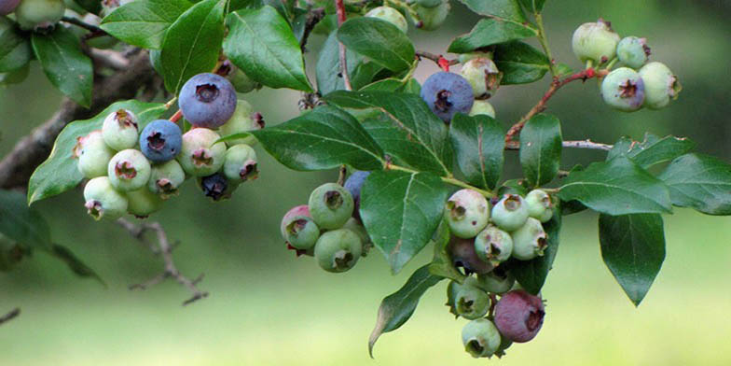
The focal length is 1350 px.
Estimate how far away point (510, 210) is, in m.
0.319
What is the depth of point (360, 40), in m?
0.363
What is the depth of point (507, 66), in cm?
38.7
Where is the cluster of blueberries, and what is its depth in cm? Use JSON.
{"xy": [169, 151], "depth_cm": 33.4}
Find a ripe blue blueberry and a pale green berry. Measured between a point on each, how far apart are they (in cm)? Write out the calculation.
Ripe blue blueberry: pixel (207, 100), depth ≈ 33.9 cm
Pale green berry: pixel (92, 154), depth ≈ 34.1 cm
Difference in the image plane ≈ 3.2 cm
Depth difference = 34.1 - 33.9 = 0.2 cm
Straight-line distance = √(difference in the image plane² + depth difference²) = √(3.2² + 0.2²) = 3.2 cm
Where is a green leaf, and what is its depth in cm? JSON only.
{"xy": [65, 143], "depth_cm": 36.2}
